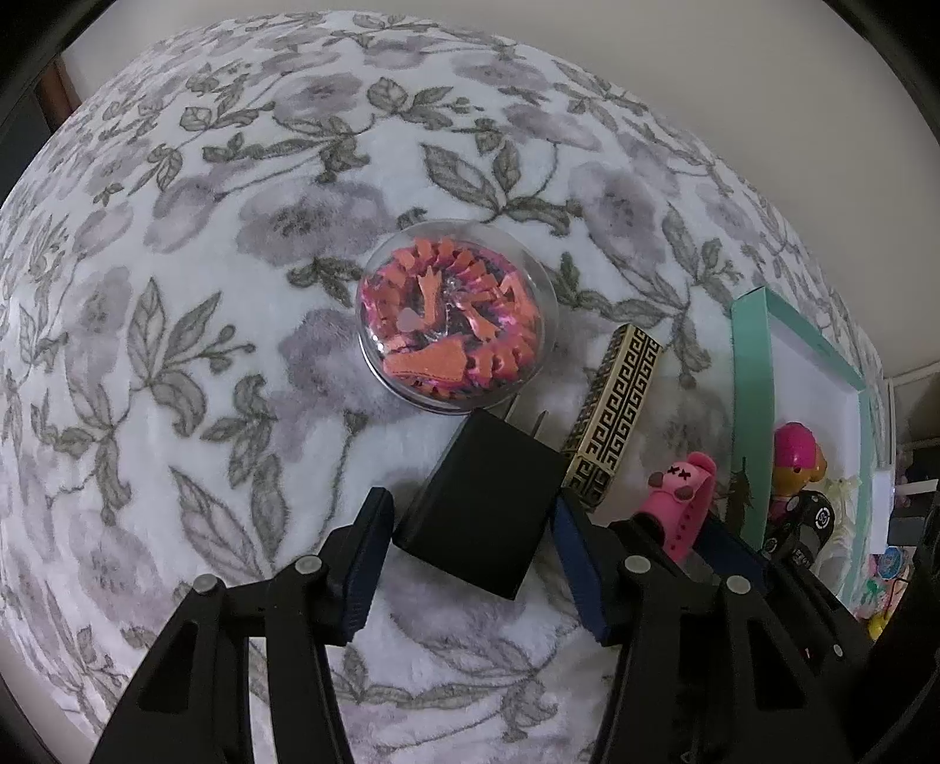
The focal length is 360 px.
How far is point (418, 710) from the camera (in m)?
0.109
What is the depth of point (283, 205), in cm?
13.7
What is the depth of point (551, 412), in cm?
14.3
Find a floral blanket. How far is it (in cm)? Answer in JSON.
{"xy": [197, 415], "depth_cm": 11.5}
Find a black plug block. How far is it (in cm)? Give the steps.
Location: (477, 518)
Edge pixels: (449, 572), (525, 433)
Size in the image = √((525 - 449)² + (572 - 433)²) = 158 px
True size ≈ 4.9 cm
Distance from the camera = focal length · true size / size in the image = 360 · 4.9 / 158 = 11.2 cm
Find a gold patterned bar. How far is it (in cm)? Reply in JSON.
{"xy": [595, 444], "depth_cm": 12.9}
